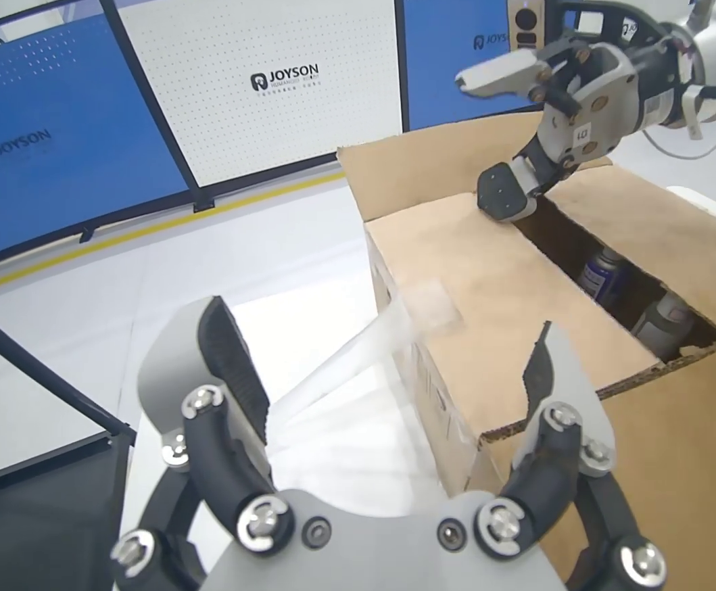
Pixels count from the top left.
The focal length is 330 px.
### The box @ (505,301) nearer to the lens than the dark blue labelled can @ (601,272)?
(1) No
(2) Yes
2

